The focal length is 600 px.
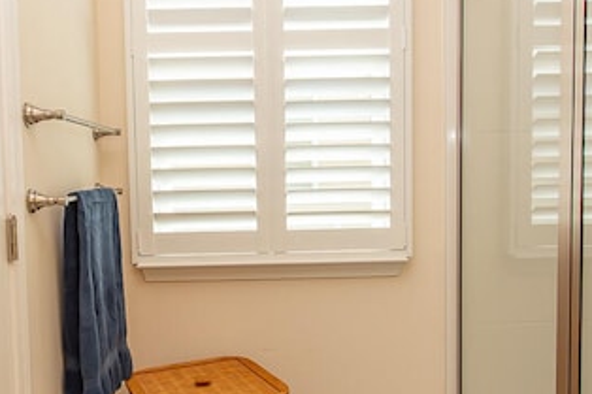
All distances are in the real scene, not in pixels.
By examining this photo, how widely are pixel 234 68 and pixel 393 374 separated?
118cm

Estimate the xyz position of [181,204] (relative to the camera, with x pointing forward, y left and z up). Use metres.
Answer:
(1.97, 0.38, -0.03)

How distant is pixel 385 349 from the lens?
2.09m

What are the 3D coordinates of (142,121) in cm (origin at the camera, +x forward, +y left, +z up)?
(194, 51, 25)

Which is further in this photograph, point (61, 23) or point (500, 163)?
point (500, 163)

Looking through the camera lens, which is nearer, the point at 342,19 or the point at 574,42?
the point at 574,42

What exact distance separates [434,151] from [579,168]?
0.70 meters

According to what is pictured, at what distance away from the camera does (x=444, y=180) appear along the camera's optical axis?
210 centimetres

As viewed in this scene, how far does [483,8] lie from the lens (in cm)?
192

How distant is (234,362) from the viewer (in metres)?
1.92

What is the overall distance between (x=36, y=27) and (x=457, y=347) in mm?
1650

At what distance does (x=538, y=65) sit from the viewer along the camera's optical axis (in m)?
1.61

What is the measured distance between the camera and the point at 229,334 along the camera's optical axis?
2.04 meters

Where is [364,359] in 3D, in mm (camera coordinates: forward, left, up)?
(2088, -233, -563)

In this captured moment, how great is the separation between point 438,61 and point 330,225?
2.18 feet

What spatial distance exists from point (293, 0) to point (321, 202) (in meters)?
0.67

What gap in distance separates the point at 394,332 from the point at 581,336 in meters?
0.77

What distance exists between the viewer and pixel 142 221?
196 cm

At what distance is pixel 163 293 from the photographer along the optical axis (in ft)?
6.62

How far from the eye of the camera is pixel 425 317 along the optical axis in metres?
2.11

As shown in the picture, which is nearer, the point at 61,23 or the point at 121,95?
the point at 61,23
